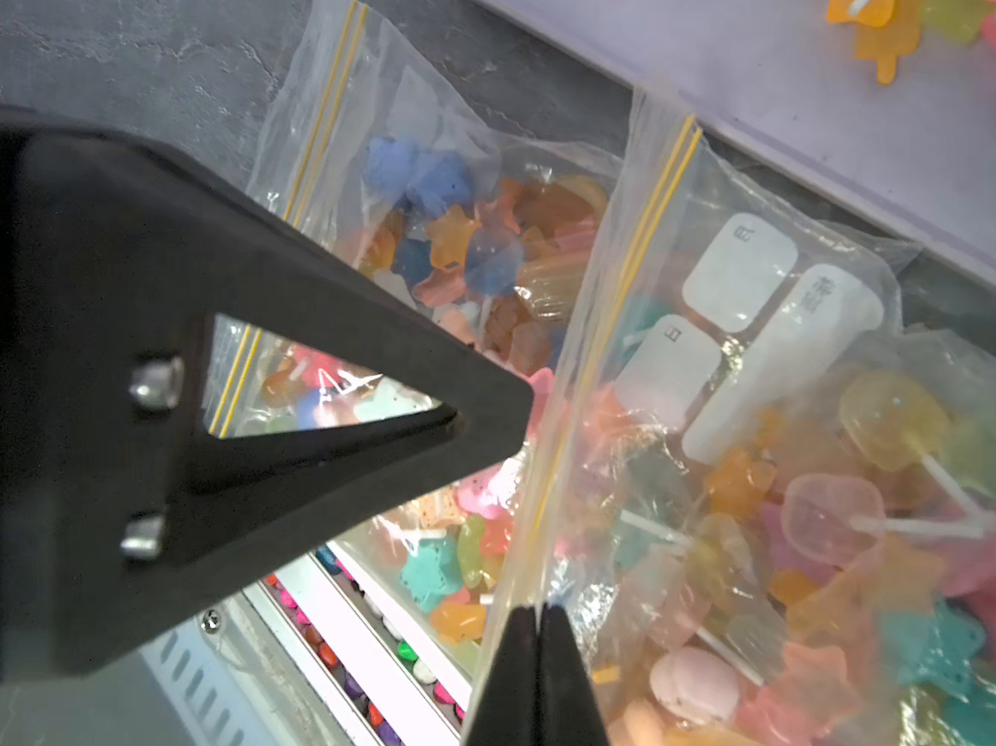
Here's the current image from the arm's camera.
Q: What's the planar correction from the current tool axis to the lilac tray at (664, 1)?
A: 4.3 centimetres to the right, 11.1 centimetres up
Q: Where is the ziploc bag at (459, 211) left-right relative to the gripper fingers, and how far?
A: 2.5 centimetres to the left
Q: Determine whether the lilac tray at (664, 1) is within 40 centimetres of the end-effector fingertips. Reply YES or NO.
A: YES
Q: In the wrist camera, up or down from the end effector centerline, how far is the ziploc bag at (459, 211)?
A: 5.2 centimetres up
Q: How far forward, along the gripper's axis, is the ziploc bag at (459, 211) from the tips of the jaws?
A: approximately 11.4 centimetres
